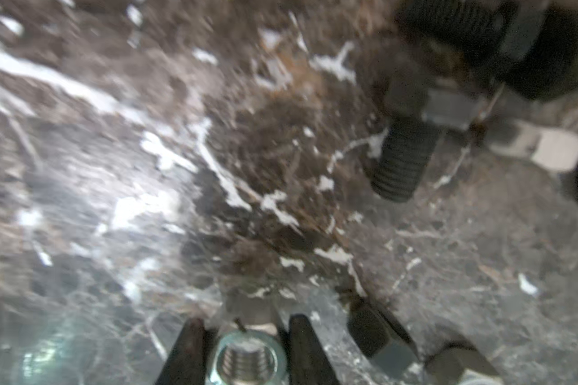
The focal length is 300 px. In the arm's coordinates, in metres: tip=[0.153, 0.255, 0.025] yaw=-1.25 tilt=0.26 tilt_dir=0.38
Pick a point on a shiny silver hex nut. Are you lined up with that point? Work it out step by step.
Shiny silver hex nut: at (247, 362)
Spot straight below the gripper: (249, 334)
Error right in the image ≈ 0.000 m
Error up in the image ≈ -0.004 m
Image right, in the arm's axes = (cos(yaw), sin(yaw)) = (cos(-1.25), sin(-1.25)) = (0.315, -0.949)
Image up, in the arm's axes = (-sin(yaw), cos(yaw)) = (0.949, 0.315)
Move = error right × image right + error up × image up = 0.000 × (0.315, -0.949) + (-0.004) × (0.949, 0.315) = (-0.004, -0.001) m
Target = tip + move = (0.153, 0.255) + (-0.004, -0.001) = (0.149, 0.254) m
Length of the move = √((-0.004)² + (-0.001)²) = 0.004 m
Lined up (within 0.02 m)? 0.004 < 0.02, so yes
